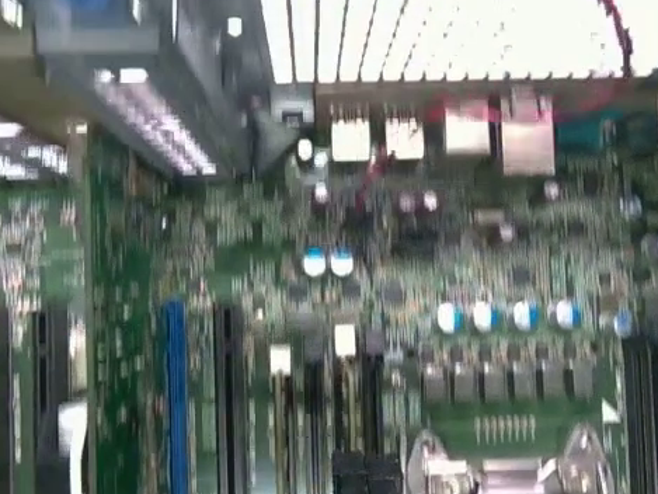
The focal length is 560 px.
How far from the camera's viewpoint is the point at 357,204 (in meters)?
0.20

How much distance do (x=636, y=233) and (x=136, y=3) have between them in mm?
184

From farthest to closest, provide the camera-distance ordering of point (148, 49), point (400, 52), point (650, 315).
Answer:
point (650, 315)
point (400, 52)
point (148, 49)

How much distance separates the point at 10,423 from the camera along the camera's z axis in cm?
18.7

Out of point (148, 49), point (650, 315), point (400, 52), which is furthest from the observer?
point (650, 315)

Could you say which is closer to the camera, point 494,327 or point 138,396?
point 138,396

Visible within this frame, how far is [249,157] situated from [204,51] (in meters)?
0.07

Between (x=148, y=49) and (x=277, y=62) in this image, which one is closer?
(x=148, y=49)

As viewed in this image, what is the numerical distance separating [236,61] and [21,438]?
147mm

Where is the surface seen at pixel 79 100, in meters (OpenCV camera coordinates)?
(-0.051, -0.030, 0.113)

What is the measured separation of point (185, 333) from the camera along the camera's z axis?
193 millimetres

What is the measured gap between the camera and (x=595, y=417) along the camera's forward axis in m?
0.19

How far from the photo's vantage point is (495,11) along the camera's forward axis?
0.404 feet

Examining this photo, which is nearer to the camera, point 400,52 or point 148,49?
point 148,49

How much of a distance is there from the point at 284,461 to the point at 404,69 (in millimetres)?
133

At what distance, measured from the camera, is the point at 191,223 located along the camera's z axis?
0.20 metres

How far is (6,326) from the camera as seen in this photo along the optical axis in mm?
190

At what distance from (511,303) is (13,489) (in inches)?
7.27

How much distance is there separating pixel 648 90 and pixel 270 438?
6.63 inches

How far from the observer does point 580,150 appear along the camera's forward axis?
0.20 metres

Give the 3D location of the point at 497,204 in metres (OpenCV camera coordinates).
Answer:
(0.061, -0.015, 0.200)

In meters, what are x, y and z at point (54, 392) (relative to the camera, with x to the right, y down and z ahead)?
(-0.093, 0.049, 0.186)

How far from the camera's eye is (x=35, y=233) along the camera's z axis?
19.5 cm
